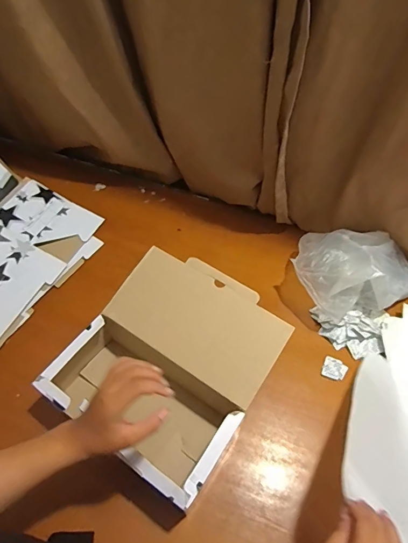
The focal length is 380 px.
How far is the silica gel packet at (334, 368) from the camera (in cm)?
69.4
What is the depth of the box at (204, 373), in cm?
61.7
